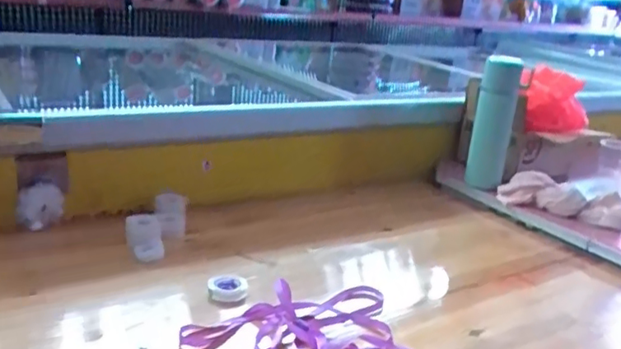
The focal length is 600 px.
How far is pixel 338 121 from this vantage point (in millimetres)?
1099

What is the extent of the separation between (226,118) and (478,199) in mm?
502

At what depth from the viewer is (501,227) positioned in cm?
102.5

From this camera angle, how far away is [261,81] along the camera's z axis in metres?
2.551

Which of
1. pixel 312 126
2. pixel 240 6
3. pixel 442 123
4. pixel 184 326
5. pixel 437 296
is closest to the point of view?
pixel 184 326

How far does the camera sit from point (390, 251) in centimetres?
88.0

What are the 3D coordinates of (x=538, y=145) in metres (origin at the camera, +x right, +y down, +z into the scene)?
(0.450, -0.058, 1.177)

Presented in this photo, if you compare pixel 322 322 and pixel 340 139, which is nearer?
pixel 322 322

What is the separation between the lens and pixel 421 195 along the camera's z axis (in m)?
1.148

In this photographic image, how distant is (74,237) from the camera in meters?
0.822

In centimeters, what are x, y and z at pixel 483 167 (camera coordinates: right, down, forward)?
(32.8, -1.3, 112.9)

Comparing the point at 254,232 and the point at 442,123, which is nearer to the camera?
the point at 254,232

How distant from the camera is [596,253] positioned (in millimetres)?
939

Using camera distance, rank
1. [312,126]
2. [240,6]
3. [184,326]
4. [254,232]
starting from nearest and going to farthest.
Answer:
[184,326], [254,232], [312,126], [240,6]

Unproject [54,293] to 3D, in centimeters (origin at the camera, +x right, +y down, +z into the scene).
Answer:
(-28.6, 13.3, 66.6)

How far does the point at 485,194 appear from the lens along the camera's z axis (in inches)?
43.64

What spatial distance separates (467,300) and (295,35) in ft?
7.213

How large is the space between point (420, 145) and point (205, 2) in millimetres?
1431

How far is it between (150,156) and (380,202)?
40.2 centimetres

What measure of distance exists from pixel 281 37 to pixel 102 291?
7.281ft

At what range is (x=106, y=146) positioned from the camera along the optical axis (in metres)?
0.875

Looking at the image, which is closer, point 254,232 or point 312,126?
point 254,232

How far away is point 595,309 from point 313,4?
7.462 ft
